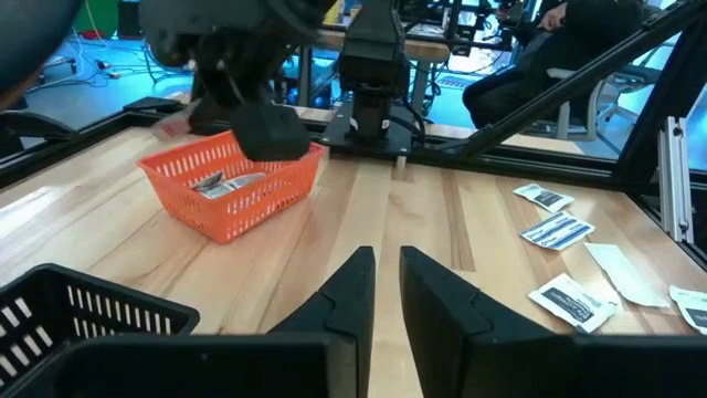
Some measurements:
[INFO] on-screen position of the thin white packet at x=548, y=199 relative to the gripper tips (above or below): above
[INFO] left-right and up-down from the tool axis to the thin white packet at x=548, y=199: right by 23.8 cm, down by 9.9 cm
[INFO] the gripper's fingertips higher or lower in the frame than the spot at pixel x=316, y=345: higher
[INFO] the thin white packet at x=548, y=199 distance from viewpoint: 46.2 cm
